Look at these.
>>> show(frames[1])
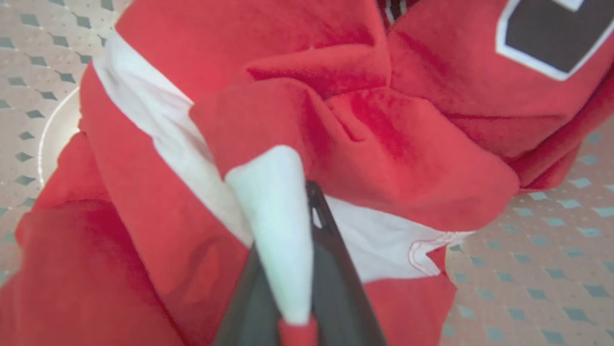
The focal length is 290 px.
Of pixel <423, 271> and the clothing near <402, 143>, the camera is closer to the clothing near <402, 143>.
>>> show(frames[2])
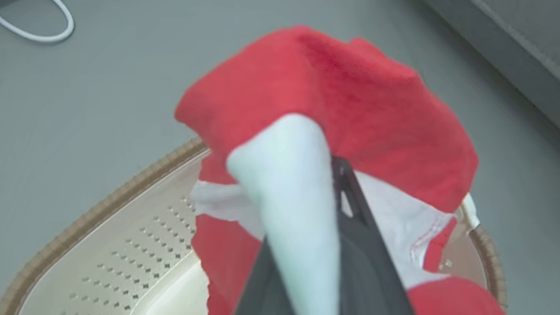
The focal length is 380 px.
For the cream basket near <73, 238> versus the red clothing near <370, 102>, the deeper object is the cream basket.
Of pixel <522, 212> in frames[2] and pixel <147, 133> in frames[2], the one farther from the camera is pixel <147, 133> in frames[2].
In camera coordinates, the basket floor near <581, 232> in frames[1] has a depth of 13cm.
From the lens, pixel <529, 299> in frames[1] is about 12cm away.
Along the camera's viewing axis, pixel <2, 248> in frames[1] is 11cm out.
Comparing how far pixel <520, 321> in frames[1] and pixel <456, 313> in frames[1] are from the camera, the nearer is pixel <520, 321> in frames[1].
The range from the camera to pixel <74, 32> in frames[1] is 11cm.
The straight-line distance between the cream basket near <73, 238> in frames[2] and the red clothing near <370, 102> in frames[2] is 23cm.
